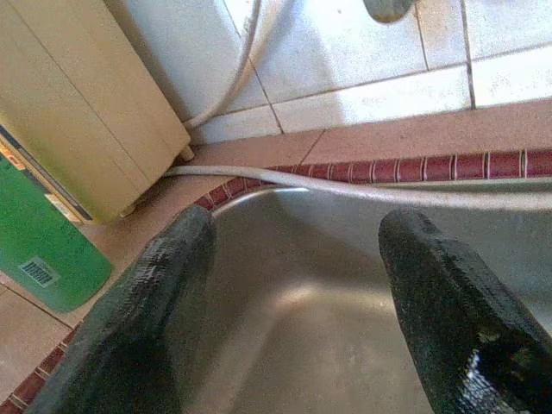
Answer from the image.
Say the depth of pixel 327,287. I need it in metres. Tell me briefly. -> It's about 0.363 meters away.
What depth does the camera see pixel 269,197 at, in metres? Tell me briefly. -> That's 0.324 meters.
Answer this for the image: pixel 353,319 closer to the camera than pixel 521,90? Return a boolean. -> False
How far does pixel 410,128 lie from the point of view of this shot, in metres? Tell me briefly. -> That's 0.288 meters.
